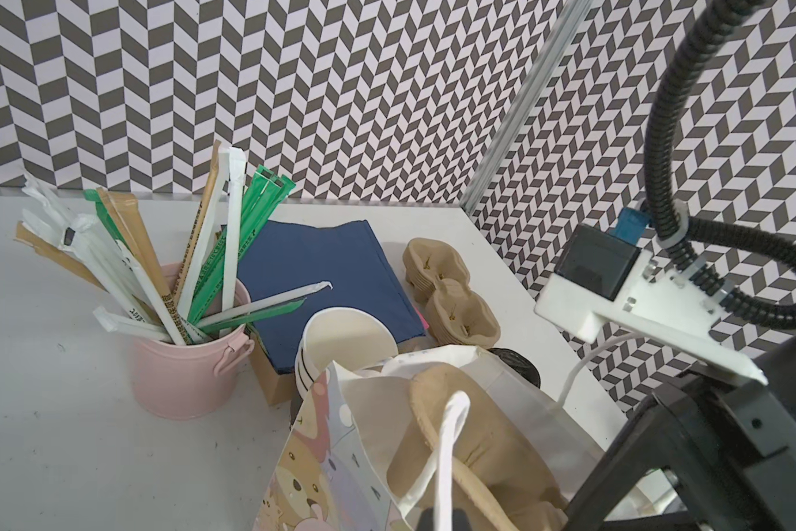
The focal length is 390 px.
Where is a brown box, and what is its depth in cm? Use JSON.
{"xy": [279, 385], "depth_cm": 42.5}
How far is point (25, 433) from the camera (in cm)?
32.7
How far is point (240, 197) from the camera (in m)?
0.320
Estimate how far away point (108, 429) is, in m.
0.355
